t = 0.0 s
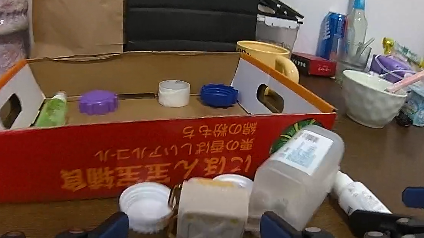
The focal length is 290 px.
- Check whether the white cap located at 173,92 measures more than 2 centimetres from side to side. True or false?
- True
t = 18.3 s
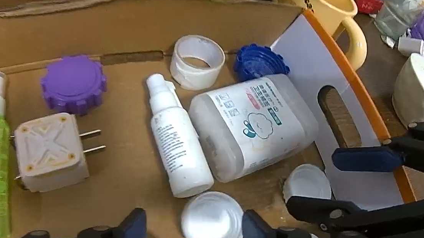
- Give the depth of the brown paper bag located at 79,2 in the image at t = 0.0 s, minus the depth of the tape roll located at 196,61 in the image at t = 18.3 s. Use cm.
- 23.4 centimetres
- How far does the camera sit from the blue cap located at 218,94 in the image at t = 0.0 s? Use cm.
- 39.8 centimetres
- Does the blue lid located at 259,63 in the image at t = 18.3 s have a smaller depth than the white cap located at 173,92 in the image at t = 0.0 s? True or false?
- True
